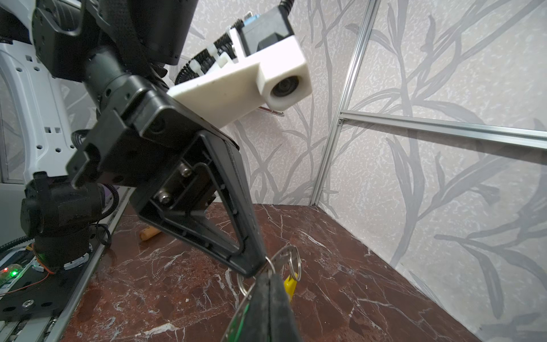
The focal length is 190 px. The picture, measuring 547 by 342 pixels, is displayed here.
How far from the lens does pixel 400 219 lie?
59.2cm

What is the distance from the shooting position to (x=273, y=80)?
0.110 metres

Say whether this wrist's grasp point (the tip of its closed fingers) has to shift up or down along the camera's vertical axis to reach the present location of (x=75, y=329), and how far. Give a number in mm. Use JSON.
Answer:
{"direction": "down", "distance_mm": 144}

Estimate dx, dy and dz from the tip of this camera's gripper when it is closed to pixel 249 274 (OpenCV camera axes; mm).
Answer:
(-8, 3, 12)

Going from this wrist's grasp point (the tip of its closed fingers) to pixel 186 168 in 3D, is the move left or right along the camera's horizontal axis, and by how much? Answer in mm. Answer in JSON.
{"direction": "left", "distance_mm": 46}

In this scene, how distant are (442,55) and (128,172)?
77.6 centimetres

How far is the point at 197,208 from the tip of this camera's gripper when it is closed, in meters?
0.069

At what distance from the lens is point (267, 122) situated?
2.425 feet

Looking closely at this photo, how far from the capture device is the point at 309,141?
0.837 meters

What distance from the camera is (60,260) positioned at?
0.995ft

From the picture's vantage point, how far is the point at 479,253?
0.438 m

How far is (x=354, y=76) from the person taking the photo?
0.787 metres

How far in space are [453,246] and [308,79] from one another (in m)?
0.613

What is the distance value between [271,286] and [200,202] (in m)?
0.078

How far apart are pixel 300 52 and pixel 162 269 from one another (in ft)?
1.366

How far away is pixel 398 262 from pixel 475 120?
1.331 ft

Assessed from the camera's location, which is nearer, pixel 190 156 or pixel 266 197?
pixel 190 156

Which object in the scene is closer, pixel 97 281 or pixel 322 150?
pixel 97 281

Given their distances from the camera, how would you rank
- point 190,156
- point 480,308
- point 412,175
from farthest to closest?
1. point 412,175
2. point 480,308
3. point 190,156

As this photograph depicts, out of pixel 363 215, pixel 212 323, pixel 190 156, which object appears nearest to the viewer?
pixel 190 156

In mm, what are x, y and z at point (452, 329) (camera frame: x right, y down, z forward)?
(390, 306, 401)

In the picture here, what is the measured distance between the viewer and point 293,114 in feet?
2.523

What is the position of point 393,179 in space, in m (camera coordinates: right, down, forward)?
(0.412, 0.023, 0.624)

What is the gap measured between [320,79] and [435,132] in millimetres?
425

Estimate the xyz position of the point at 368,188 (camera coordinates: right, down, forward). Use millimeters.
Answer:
(371, 55, 697)

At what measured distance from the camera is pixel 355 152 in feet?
2.505

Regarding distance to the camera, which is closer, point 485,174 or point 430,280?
point 485,174
